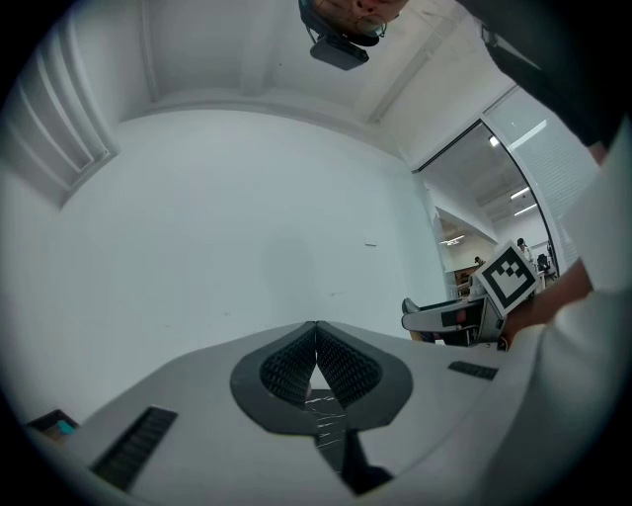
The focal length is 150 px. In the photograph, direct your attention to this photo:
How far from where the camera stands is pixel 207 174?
2.111 feet

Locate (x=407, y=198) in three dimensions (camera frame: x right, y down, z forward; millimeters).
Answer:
(856, -495, 1211)

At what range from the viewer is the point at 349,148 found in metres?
1.098

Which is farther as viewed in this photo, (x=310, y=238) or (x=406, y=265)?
(x=406, y=265)

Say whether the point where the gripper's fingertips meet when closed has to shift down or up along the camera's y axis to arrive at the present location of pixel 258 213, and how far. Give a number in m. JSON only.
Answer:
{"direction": "up", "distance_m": 0.237}

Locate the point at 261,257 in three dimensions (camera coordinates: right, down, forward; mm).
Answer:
(-242, 27, 647)

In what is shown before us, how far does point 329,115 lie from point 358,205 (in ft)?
4.586

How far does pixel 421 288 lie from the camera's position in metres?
0.971

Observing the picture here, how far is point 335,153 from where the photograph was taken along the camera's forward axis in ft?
3.326

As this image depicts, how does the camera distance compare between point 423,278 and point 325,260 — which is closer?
point 325,260

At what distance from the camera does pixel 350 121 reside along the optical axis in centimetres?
152.7

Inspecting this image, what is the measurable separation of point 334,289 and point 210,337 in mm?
597

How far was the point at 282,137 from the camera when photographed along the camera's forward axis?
0.884m

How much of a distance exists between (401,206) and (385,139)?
1374 mm

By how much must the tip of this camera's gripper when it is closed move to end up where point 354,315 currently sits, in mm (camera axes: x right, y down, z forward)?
(194, 281, 615)

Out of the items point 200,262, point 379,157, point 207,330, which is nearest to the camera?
point 207,330

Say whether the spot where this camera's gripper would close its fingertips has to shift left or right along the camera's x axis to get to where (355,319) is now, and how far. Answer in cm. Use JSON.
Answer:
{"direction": "right", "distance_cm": 20.0}

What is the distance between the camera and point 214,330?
0.499 m

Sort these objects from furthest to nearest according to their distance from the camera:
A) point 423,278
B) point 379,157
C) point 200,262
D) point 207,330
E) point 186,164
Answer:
point 379,157 > point 423,278 > point 186,164 > point 200,262 > point 207,330

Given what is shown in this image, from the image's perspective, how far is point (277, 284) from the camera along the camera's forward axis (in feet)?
2.104

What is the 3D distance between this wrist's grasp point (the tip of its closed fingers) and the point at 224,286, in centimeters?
60.1

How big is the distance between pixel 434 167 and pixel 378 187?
5.137 ft

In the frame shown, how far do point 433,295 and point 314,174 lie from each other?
1.303 metres

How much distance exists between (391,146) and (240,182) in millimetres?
2001

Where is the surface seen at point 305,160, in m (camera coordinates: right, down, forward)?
(-0.061, -0.597, 0.889)

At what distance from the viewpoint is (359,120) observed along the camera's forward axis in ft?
5.340

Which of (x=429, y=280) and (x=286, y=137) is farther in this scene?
(x=429, y=280)
